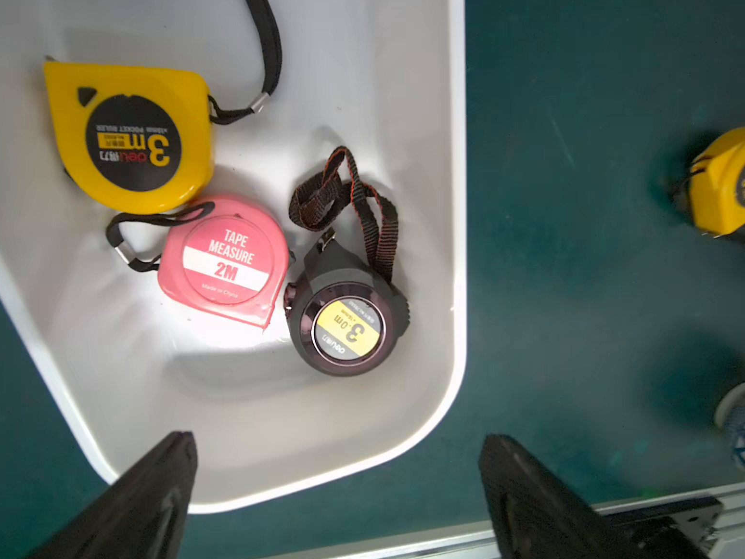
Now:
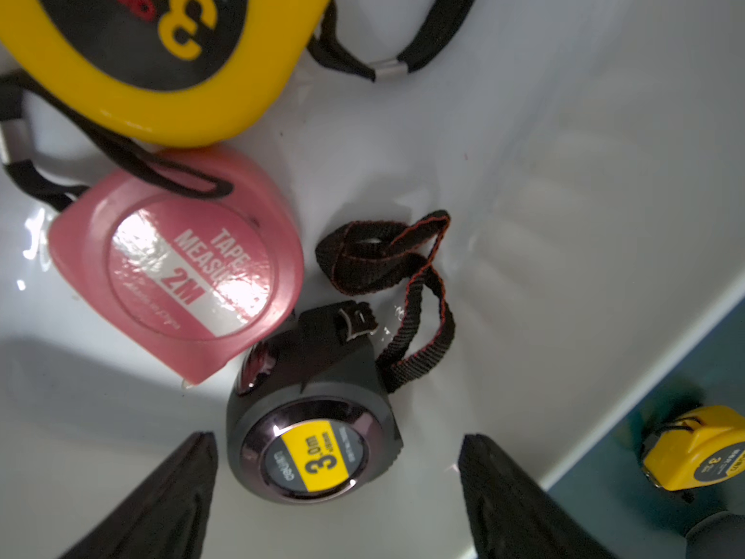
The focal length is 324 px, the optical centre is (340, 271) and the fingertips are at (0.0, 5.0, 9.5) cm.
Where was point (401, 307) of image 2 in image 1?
[358, 218]
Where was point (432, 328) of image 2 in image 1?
[380, 216]
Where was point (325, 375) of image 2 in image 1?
[315, 274]
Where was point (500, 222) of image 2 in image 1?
[386, 127]
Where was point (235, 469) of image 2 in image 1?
[311, 363]
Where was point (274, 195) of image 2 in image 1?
[242, 198]
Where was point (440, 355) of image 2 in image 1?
[395, 229]
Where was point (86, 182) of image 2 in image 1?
[160, 250]
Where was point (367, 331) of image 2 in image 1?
[331, 238]
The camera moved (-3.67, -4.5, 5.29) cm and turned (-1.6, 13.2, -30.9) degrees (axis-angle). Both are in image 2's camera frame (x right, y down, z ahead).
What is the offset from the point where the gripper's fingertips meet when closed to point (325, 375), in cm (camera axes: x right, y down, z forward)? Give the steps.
Match in image 1: (315, 274)
Lens distortion: small
With the camera's turn undone = (315, 274) rotated by (1.6, -13.2, 30.9) degrees = (245, 231)
Disparity in y = 231 - 375 = -144 px
Pixels from centre = 231 - 271 = -40 px
Depth = (focal length × move down - pixels from centre × move ahead) / disparity = (324 × (-4.5) - (-40) × 5.29) / (-144) = (-1458 - (-211.6)) / (-144) = -1246.4 / (-144) = 8.7 cm
Right of the camera ≈ -0.4 cm
Down from the camera ≈ 2.6 cm
From the fingertips = (right, down, depth) - fingertips = (-0.4, 2.6, 8.7) - (0.0, 5.0, 9.5) = (-0.4, -2.4, -0.8) cm
Between the fingers? no
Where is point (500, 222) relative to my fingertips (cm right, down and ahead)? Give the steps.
Match in image 1: (386, 127)
Lens distortion: small
With the camera's turn undone = (386, 127) rotated by (1.6, -13.2, 30.9) degrees = (383, 145)
Disparity in x = 383 - 500 = -117 px
Pixels from centre = 383 - 340 = 43 px
Depth = (focal length × move right - pixels from centre × move ahead) / disparity = (324 × (-3.67) - 43 × 5.29) / (-117) = (-1189.08 - 227.47) / (-117) = -1416.55 / (-117) = 12.1 cm
Right of the camera = (x - centre x) × depth / focal length = (500 - 340) × 12.1 / 324 = 6.0 cm
Down from the camera = (y - centre y) × depth / focal length = (222 - 271) × 12.1 / 324 = -1.8 cm
From the fingertips = (right, down, depth) - fingertips = (6.0, -1.8, 12.1) - (0.0, 5.0, 9.5) = (6.0, -6.8, 2.6) cm
Between the fingers? no
